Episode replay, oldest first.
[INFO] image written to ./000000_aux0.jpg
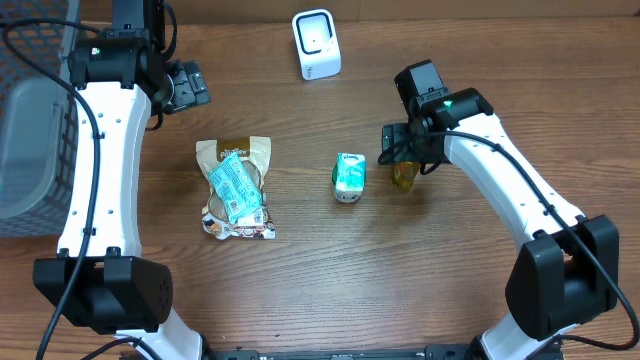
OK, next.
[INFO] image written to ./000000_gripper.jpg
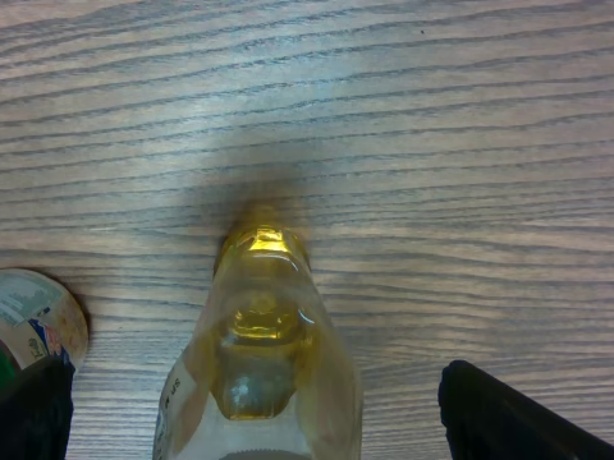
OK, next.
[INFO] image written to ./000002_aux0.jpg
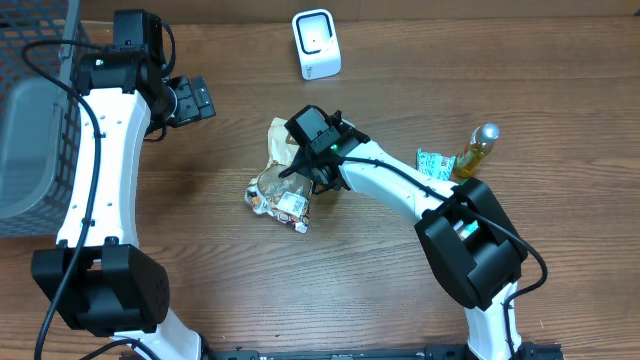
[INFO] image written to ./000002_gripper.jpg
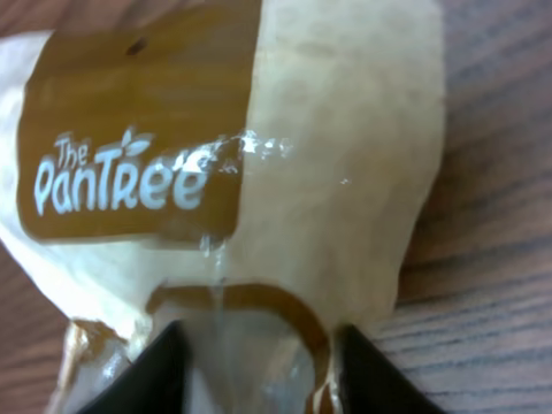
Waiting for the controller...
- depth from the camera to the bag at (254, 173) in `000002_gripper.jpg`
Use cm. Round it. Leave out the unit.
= 7
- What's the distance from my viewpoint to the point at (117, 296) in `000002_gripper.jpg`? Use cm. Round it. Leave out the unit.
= 9
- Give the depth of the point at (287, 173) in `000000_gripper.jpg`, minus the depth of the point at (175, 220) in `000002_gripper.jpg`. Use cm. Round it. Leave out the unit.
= 12
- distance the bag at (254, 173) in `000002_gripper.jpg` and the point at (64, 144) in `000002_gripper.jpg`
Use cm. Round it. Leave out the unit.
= 5
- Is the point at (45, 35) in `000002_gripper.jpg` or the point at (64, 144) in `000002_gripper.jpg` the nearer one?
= point at (64, 144) in `000002_gripper.jpg`
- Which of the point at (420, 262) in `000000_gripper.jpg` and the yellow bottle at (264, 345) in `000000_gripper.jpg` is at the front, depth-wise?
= yellow bottle at (264, 345) in `000000_gripper.jpg`
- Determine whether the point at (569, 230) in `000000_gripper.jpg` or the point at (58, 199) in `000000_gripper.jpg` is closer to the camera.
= point at (58, 199) in `000000_gripper.jpg`
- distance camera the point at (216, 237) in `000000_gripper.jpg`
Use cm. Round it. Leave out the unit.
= 20
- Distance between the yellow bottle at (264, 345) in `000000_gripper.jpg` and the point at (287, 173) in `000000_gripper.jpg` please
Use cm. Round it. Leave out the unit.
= 12
